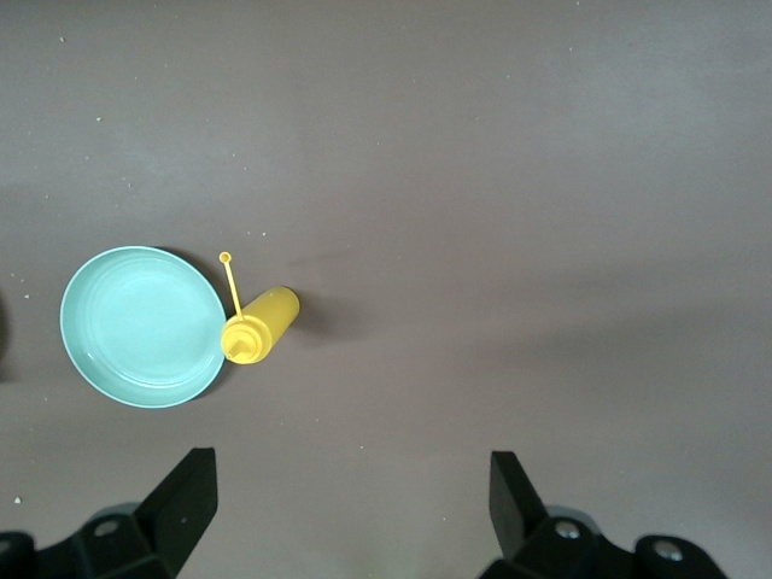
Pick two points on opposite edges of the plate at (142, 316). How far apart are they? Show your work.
Physical size ≈ 19.8 cm
Edges: (142, 246), (142, 407)
Size in pixels = 407 - 246 = 161 px
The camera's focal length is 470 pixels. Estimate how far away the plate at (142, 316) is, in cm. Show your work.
Depth = focal length × physical size / size in pixels = 470 × 19.8 / 161 = 57.8 cm
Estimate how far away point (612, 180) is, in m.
0.532
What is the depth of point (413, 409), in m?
0.590
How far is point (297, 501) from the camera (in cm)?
61.9
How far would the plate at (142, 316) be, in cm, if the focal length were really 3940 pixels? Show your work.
Depth = focal length × physical size / size in pixels = 3940 × 19.8 / 161 = 484.5 cm
